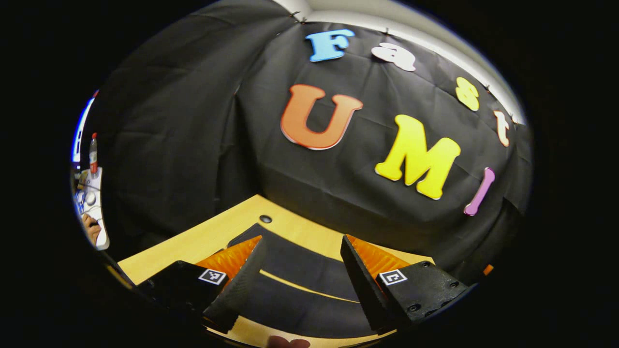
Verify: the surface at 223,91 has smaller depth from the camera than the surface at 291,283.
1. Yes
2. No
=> 2.
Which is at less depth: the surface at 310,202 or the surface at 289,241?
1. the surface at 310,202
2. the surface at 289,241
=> 2.
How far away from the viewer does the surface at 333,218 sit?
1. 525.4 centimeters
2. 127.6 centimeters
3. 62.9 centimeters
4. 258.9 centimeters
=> 3.
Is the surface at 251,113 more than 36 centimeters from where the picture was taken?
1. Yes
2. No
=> 1.
